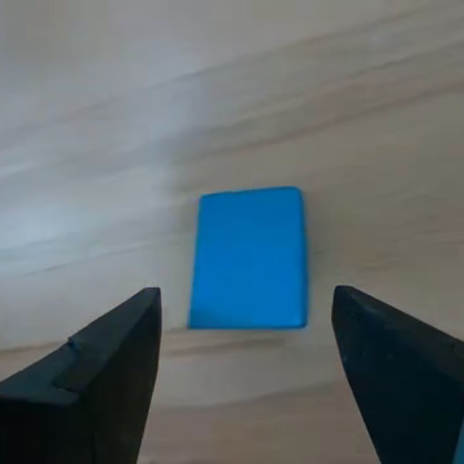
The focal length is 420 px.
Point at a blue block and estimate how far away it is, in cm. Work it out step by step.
Position in the image: (249, 258)
Edge pixels: (193, 258), (307, 258)
Size in pixels = 307 - 193 = 114 px
Real size ~ 3.1 cm
Distance = focal length * real size / size in pixels = 420 * 3.1 / 114 = 11.4 cm
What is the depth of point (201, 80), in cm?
11.6
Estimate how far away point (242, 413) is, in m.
0.149
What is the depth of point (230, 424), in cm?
15.2
